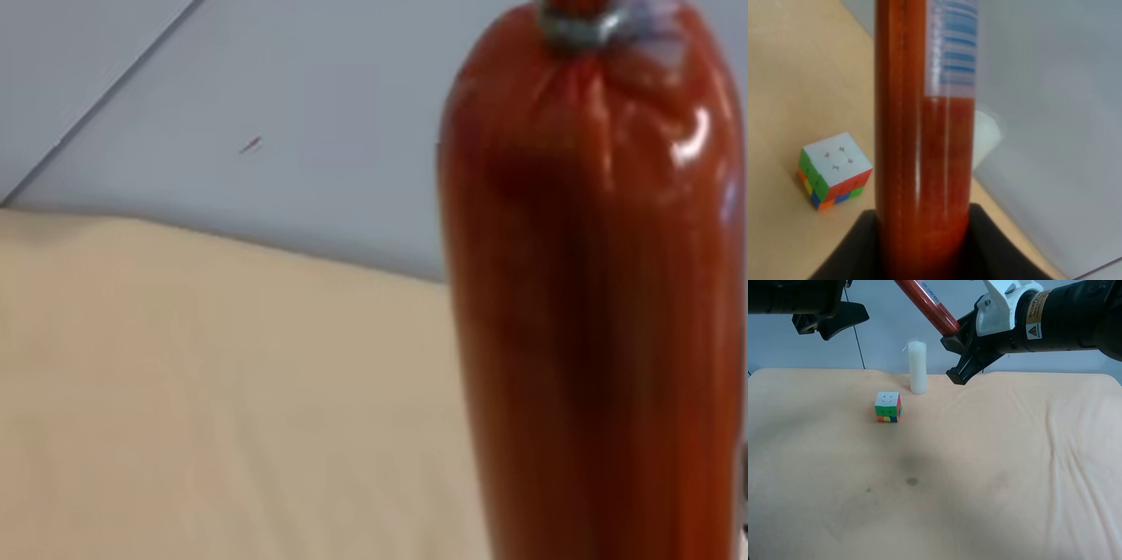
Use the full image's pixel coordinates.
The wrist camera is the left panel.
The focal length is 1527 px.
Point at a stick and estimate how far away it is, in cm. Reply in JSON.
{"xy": [601, 413], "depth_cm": 14.1}
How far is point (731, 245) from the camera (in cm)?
13.6
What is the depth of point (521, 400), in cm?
14.4
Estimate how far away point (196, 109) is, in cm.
61.5
